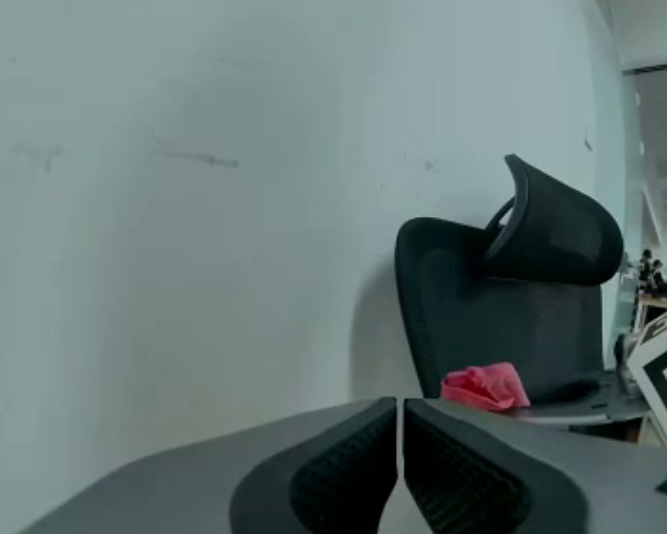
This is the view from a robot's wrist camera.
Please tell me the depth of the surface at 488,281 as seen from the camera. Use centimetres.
34.5
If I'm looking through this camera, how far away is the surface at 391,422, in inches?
3.7
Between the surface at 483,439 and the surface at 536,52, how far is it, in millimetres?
881
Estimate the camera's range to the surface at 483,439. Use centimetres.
6.8
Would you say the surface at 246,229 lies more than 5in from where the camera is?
Yes.
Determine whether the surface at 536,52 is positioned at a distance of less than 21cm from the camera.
No.
